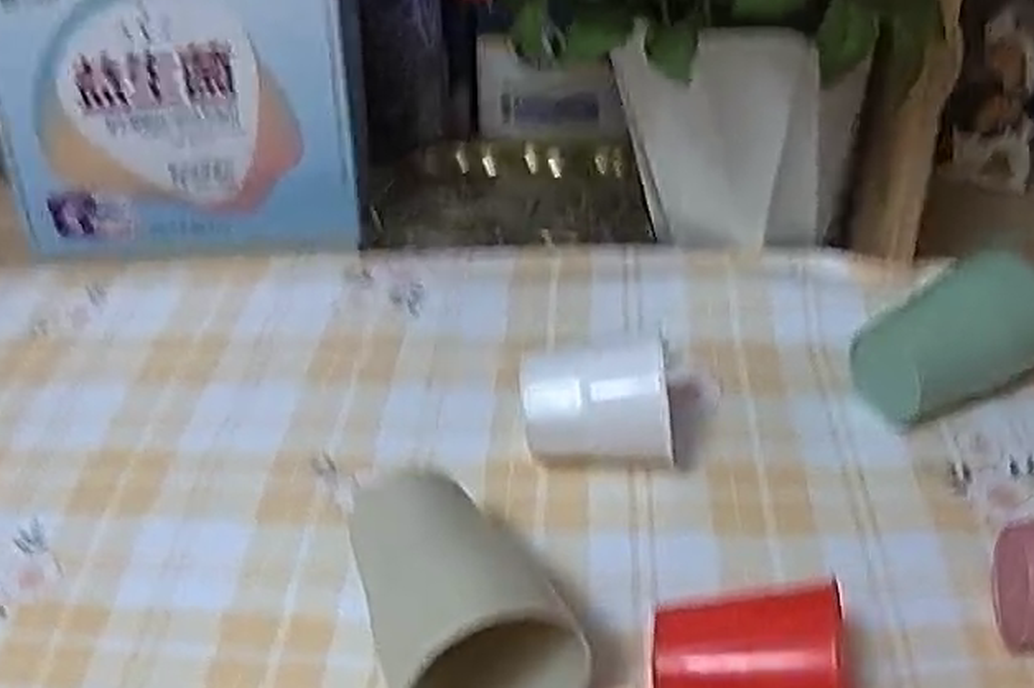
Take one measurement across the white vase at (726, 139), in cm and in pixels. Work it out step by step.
Real span ≈ 13.4 cm
Endpoints: (633, 143), (850, 135)
Span in the image = √((850 − 633)² + (143 − 135)²) = 217 px
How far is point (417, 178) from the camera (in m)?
0.770
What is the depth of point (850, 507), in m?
0.467
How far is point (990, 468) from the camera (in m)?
0.493
